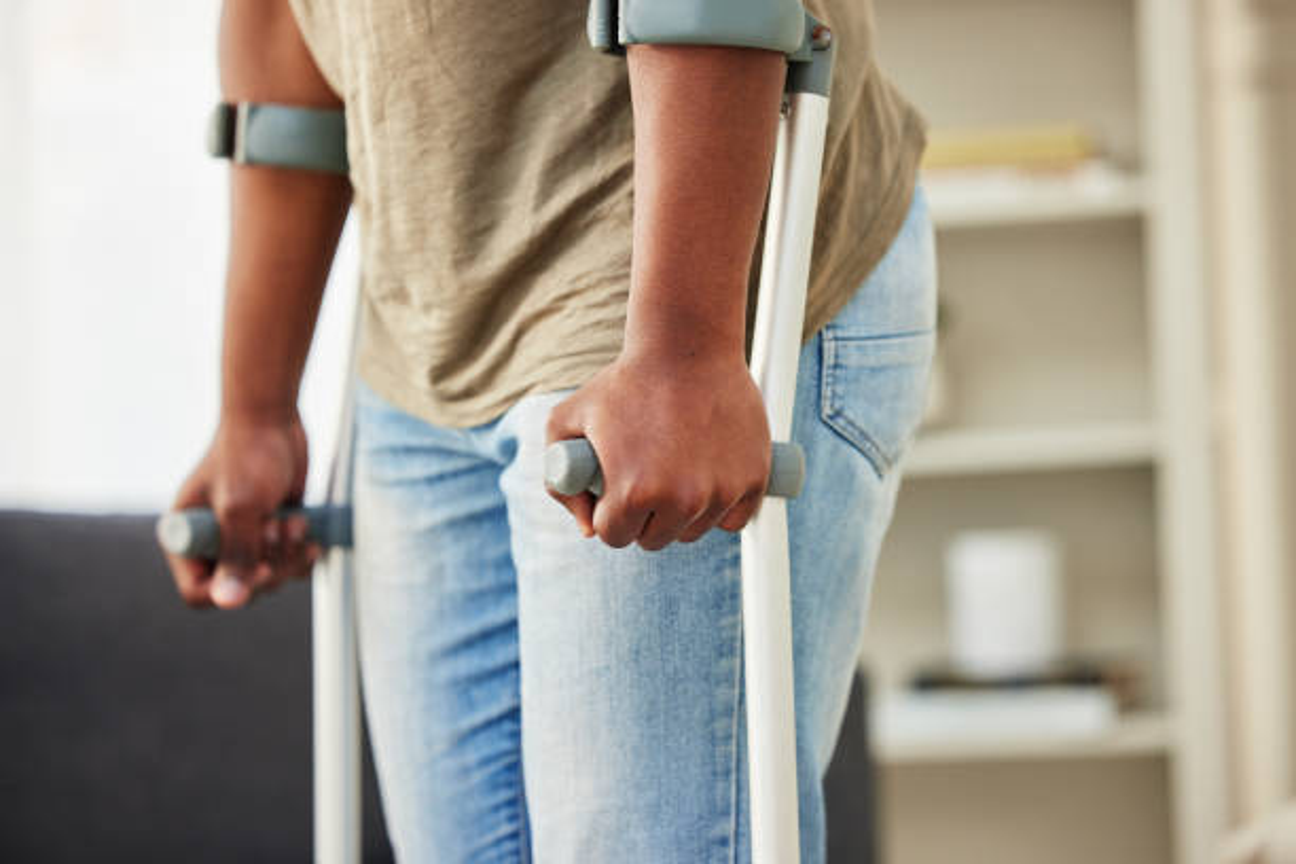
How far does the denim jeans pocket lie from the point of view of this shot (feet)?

4.8

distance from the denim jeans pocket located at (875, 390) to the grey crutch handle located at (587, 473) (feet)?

0.8

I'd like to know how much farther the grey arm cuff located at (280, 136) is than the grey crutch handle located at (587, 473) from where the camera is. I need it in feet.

1.2

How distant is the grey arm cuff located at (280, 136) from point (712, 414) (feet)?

1.7

